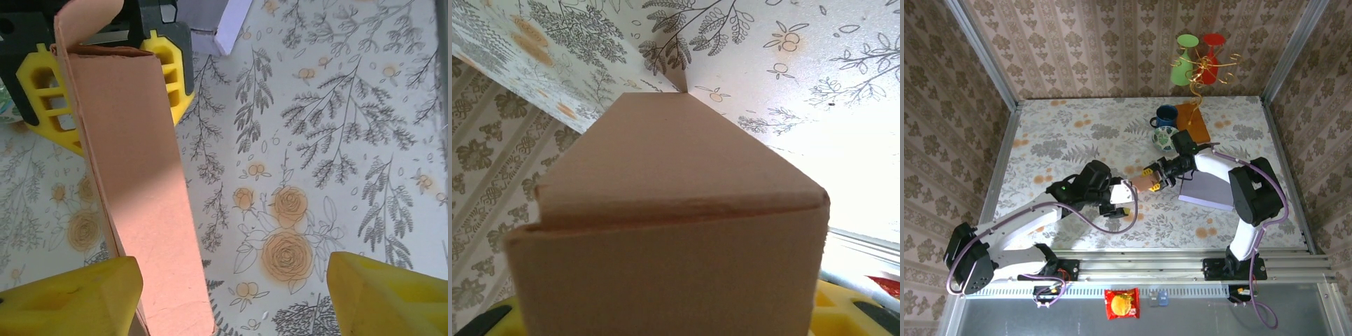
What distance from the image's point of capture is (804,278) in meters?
0.050

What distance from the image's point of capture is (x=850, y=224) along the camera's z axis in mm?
245

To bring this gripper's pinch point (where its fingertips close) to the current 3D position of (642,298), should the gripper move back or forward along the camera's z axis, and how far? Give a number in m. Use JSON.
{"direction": "back", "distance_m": 0.046}

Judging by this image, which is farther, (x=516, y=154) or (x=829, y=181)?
(x=516, y=154)

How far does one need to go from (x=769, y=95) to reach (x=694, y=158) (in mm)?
87

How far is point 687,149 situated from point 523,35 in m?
0.227

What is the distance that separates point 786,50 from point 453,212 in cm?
72.0

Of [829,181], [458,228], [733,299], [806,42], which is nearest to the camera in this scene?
[733,299]

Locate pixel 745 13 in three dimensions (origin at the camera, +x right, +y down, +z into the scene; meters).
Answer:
(0.023, -0.054, 0.094)

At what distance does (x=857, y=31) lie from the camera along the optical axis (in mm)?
80

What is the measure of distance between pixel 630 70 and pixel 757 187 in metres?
0.159

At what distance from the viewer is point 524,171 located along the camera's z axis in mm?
631

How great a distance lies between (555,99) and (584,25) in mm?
277

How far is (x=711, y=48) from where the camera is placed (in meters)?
0.121

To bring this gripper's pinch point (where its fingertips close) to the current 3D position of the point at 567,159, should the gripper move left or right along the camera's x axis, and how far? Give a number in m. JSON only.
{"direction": "left", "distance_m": 0.025}

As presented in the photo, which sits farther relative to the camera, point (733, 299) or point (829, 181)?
point (829, 181)

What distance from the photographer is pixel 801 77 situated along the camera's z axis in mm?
109

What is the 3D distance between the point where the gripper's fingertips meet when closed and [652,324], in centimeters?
4.5

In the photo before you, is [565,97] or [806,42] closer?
[806,42]

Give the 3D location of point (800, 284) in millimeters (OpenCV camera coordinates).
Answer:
(23, 22, 51)

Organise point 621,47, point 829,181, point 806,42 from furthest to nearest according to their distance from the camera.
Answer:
point 829,181
point 621,47
point 806,42

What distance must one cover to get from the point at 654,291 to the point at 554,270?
17mm

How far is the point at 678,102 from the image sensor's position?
0.445ft

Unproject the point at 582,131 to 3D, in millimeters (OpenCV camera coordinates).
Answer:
(-199, -75, 569)

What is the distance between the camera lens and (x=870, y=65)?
0.289 feet

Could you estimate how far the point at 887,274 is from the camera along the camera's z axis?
335 mm

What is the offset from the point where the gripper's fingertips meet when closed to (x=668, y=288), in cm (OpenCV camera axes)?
(-0.3, -1.5, -4.6)
